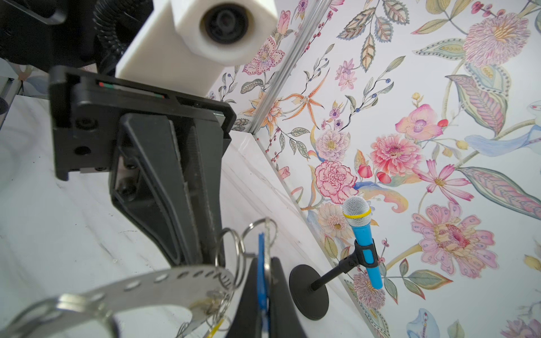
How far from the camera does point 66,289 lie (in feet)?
0.916

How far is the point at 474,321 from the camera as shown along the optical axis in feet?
1.352

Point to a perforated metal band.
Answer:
[146, 284]

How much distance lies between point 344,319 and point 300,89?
0.714m

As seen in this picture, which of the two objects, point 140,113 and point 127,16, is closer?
point 140,113

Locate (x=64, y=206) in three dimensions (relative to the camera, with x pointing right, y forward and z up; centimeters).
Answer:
(-36.5, 34.6, -8.0)

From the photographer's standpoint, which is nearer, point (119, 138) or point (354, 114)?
point (119, 138)

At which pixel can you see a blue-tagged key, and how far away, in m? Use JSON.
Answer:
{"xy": [261, 263], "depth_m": 0.078}

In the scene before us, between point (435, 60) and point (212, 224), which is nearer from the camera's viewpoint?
point (212, 224)

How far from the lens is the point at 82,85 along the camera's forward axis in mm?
86

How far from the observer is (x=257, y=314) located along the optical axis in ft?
0.205

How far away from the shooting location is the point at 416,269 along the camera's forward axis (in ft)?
1.597

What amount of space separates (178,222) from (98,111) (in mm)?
59

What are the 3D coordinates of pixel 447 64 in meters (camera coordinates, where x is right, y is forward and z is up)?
(0.444, 0.454, 0.214)

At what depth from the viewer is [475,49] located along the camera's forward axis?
420 millimetres

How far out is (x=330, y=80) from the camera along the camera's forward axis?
2.220ft

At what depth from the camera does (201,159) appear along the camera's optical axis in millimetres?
106

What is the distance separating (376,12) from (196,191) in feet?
2.444

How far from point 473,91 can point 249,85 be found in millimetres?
663
